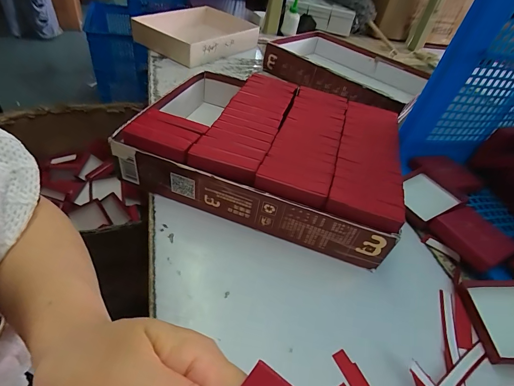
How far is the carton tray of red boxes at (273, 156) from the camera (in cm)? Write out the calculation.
Endpoints: (115, 131), (399, 233)
True size: about 48.1 cm
Apparent size = sqrt((399 - 115)^2 + (233 - 131)^2) = 302 px
Focal length: about 300 px
Distance = focal length * true size / apparent size = 300 * 48.1 / 302 = 47.8 cm
